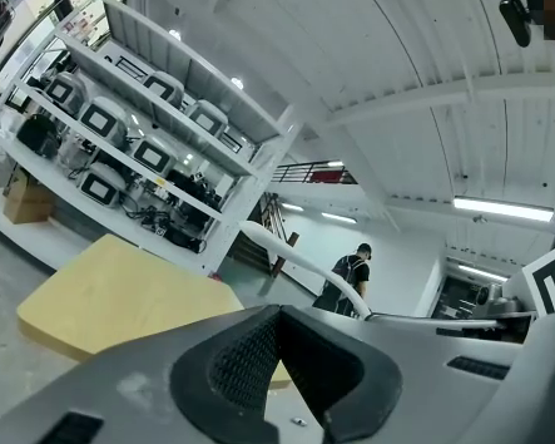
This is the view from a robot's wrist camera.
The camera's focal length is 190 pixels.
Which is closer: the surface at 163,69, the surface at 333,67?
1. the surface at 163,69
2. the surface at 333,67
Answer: 1
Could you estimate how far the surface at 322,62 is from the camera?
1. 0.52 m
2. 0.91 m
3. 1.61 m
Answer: 3
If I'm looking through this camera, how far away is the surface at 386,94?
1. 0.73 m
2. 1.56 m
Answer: 2
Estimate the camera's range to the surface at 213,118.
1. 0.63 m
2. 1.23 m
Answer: 2
